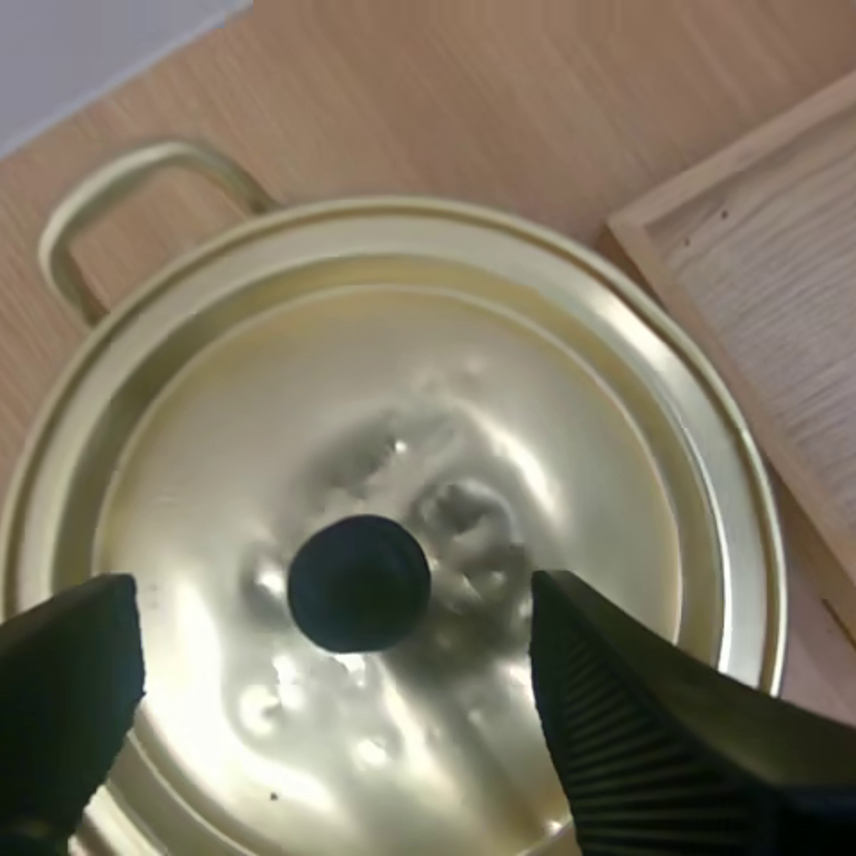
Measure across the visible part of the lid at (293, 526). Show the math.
True size ≈ 17.2 cm
Opposite edges: (4, 526), (774, 526)
Size in the image = 774 - 4 = 770 px
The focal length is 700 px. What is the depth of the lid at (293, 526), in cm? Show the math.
Depth = focal length · true size / size in the image = 700 · 17.2 / 770 = 15.6 cm
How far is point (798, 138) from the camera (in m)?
0.21
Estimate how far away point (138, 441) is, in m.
0.17
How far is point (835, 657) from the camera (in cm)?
20.8
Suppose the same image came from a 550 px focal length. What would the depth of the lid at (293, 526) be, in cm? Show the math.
Depth = focal length · true size / size in the image = 550 · 17.2 / 770 = 12.3 cm
